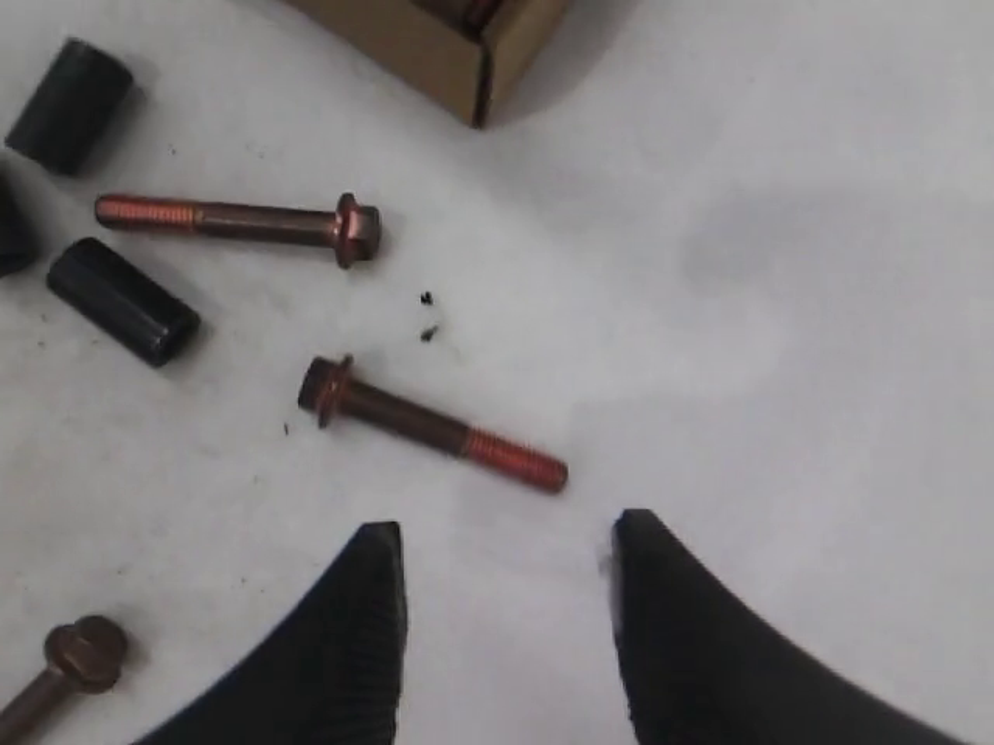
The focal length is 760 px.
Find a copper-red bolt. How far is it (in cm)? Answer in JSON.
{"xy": [333, 391], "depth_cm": 18.7}
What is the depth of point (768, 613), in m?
0.20
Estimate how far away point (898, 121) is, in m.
0.21
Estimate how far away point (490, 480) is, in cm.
19.6
